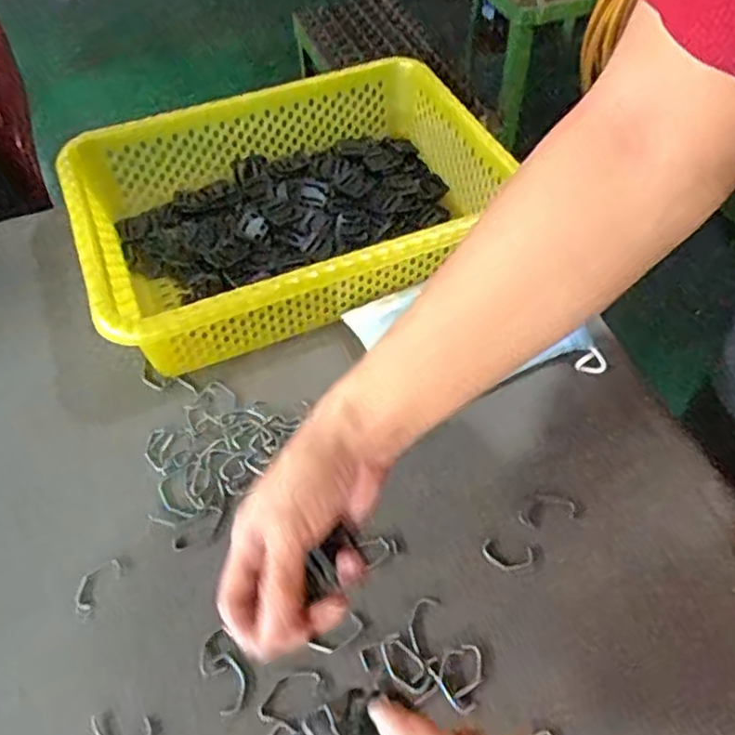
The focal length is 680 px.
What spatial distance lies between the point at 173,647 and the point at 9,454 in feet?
0.61

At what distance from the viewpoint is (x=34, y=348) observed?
0.57 meters

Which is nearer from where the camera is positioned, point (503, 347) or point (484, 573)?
point (503, 347)

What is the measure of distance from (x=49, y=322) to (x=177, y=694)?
12.91 inches

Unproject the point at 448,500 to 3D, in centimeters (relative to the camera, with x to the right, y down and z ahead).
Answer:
(5.6, 9.2, 48.1)

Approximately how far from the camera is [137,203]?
65.6 cm

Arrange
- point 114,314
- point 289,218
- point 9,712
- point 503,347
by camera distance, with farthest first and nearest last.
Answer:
1. point 289,218
2. point 114,314
3. point 9,712
4. point 503,347

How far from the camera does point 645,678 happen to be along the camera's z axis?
1.313ft

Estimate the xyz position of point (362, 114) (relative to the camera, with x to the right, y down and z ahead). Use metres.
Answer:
(-0.005, -0.259, 0.686)

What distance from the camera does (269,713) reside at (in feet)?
1.32

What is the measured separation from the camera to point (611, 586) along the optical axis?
1.432 feet

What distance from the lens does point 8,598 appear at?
0.44 m

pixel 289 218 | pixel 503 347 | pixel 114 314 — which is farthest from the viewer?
pixel 289 218

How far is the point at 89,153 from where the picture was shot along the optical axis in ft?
1.96

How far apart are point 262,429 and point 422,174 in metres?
0.31

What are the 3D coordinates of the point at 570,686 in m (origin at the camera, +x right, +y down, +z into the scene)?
(0.118, 0.183, 0.406)

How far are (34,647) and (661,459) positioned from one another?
1.399 feet

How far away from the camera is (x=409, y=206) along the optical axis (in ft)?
2.11

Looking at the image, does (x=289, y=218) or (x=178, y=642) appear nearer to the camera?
(x=178, y=642)

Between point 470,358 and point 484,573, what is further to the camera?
point 484,573

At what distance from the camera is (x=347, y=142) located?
688 mm

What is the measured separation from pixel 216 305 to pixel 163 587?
0.19 metres

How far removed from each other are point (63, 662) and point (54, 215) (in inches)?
16.54
